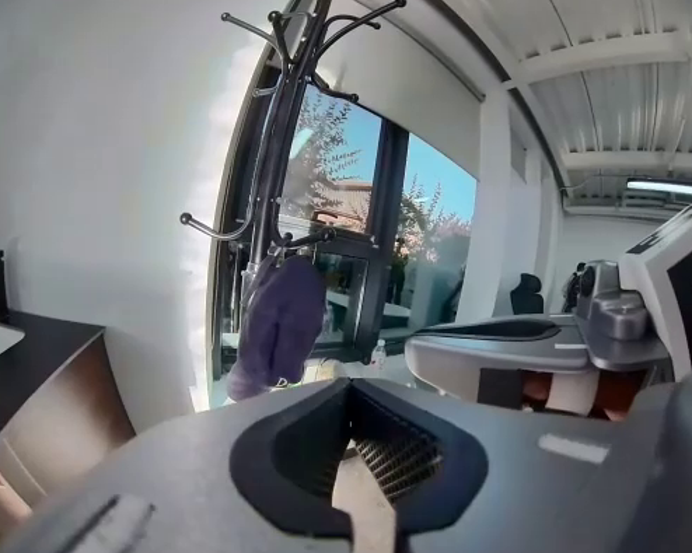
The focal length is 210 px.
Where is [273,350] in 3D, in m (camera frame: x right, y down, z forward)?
(-0.101, 0.104, 0.277)

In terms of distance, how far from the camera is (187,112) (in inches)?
15.50

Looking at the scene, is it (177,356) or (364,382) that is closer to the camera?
(364,382)

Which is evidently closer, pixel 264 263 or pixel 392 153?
pixel 264 263

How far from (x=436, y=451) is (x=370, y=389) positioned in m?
0.041

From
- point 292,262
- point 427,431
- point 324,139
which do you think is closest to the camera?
point 427,431

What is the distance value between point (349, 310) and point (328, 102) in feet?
3.540

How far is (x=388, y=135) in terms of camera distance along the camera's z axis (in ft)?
3.345

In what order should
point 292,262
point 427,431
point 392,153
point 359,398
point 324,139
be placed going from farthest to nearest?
point 392,153 → point 324,139 → point 292,262 → point 359,398 → point 427,431

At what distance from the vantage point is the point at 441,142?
3.583 ft

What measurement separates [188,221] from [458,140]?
1568 mm

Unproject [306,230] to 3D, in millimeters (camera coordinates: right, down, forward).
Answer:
(-175, -204, 906)

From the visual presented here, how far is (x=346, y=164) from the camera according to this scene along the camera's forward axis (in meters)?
0.951

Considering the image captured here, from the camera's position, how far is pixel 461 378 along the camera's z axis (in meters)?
0.090

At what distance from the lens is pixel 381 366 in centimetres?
94.5

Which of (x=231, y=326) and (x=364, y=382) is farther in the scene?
(x=231, y=326)

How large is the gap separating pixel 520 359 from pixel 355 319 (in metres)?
1.148

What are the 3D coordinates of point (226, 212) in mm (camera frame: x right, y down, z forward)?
(-426, -231, 679)

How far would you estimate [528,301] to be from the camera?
1662mm

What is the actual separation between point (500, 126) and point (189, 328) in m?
2.299

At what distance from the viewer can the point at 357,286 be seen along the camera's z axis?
1167 mm

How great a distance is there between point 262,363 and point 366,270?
3.058 ft

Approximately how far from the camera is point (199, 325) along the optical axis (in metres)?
0.506
